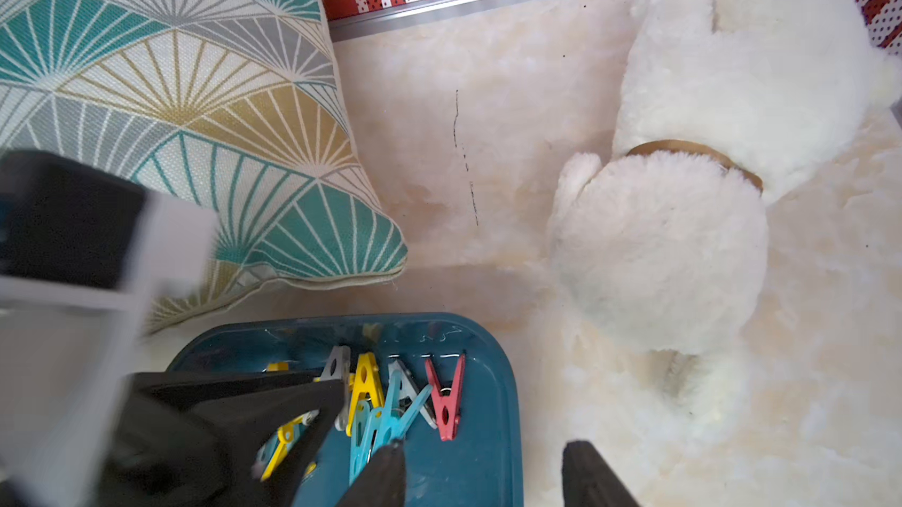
> Is the teal clothespin at pixel (385, 427) within 300 millimeters of the gripper fingertips along a straight line?
(A) No (B) Yes
B
> In this shot, which object is farther from the gripper's fingertips, the grey clothespin at pixel (409, 391) or the white plush toy?
(A) the grey clothespin (B) the white plush toy
B
